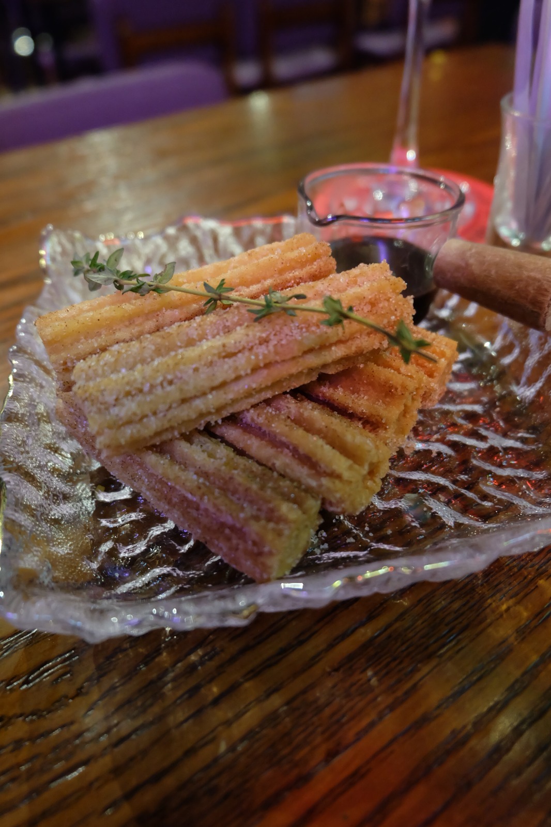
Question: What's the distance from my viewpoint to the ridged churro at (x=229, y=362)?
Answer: Approximately 194 millimetres

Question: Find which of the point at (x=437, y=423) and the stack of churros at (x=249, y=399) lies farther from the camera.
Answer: The point at (x=437, y=423)

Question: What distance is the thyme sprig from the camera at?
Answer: Approximately 205 millimetres

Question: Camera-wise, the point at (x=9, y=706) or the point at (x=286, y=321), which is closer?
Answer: The point at (x=9, y=706)

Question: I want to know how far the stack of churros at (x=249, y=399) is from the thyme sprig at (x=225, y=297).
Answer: Approximately 29 millimetres

